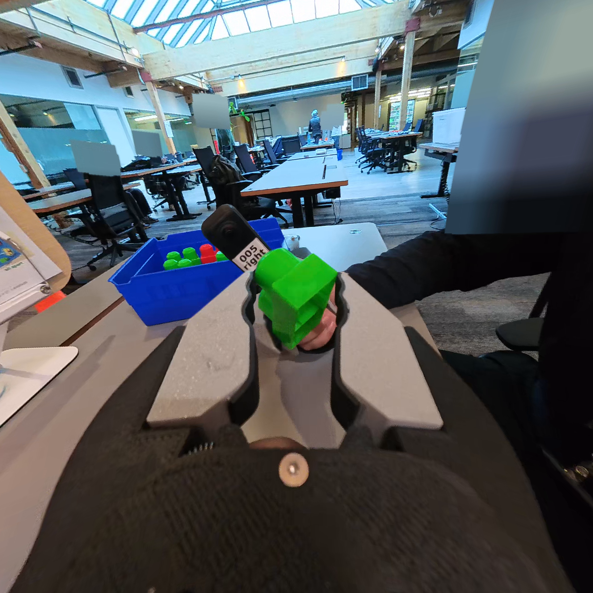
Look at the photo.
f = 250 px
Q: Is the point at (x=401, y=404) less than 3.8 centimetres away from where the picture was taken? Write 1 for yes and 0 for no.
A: 0
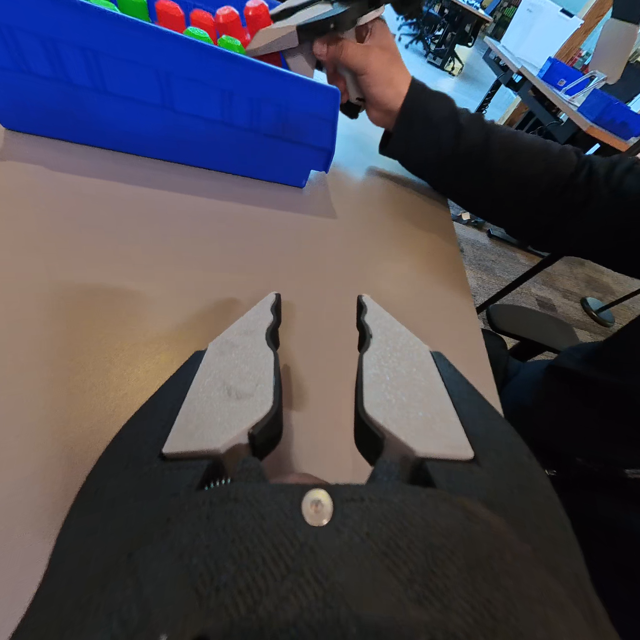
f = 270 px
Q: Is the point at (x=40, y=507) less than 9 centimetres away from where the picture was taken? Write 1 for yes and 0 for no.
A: 0
